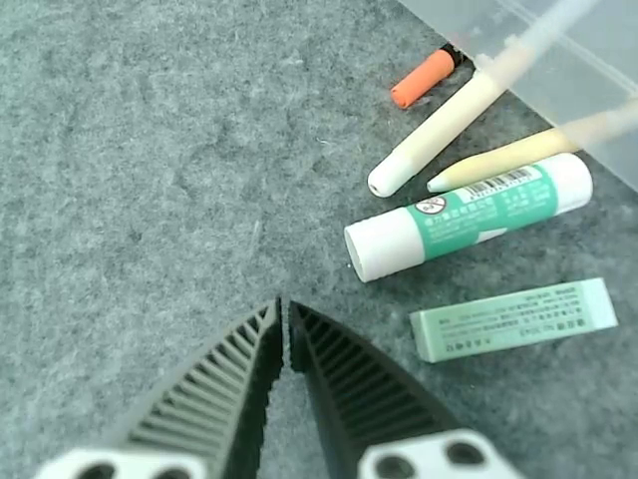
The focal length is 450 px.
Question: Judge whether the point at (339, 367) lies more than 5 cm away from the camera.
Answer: Yes.

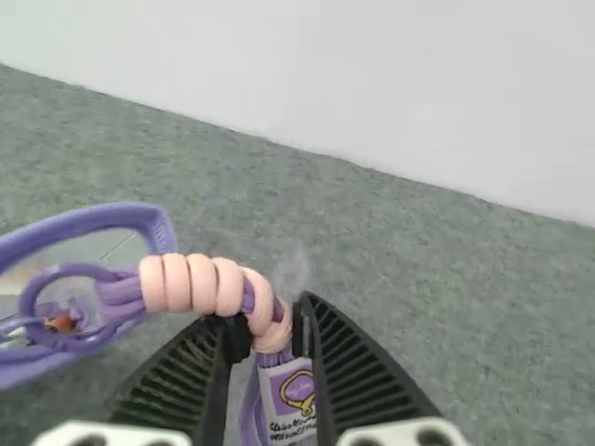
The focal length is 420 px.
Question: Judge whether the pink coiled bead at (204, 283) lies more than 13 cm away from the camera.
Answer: No.

